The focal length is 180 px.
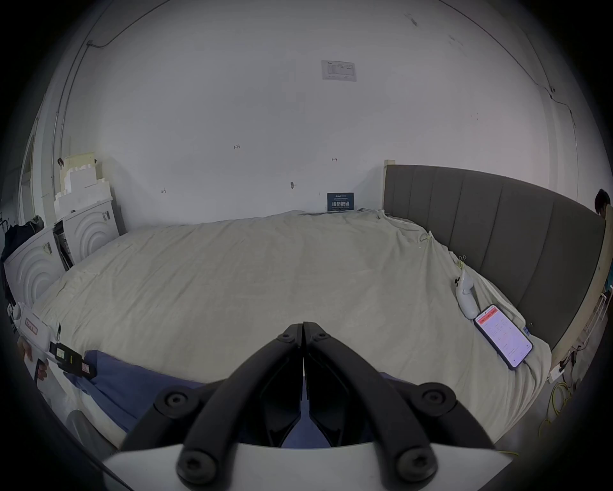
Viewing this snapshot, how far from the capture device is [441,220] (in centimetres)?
53.1

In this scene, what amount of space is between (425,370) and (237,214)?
4.039ft

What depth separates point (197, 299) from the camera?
38.9 centimetres

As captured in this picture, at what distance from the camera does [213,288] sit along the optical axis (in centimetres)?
42.9

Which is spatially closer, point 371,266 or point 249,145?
point 371,266

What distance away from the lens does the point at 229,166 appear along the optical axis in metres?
1.029

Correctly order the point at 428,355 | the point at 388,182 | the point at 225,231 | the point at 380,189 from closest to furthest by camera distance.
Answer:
1. the point at 428,355
2. the point at 225,231
3. the point at 388,182
4. the point at 380,189

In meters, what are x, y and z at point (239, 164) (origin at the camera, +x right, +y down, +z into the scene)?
(-0.429, -0.515, 1.030)

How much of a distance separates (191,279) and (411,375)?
577 mm

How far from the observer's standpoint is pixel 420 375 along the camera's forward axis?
0.201m

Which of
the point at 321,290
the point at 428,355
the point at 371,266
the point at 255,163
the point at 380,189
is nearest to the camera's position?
the point at 428,355

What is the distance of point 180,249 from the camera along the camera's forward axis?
0.666 meters

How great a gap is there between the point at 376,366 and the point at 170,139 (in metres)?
1.584

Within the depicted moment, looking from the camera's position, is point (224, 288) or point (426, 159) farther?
point (426, 159)

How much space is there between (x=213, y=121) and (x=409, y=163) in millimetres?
1358

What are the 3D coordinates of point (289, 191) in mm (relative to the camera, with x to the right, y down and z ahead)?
(-111, -346, 1120)

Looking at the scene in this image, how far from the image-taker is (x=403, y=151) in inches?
40.41

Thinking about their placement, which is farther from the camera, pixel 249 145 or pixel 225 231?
pixel 249 145

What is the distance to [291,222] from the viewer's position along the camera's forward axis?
0.912m

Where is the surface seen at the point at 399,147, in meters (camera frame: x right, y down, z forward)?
(0.632, -0.670, 1.013)

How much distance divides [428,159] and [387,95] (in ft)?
1.807

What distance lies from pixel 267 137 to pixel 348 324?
1.094 metres

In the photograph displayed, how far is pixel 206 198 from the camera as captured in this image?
3.604 ft
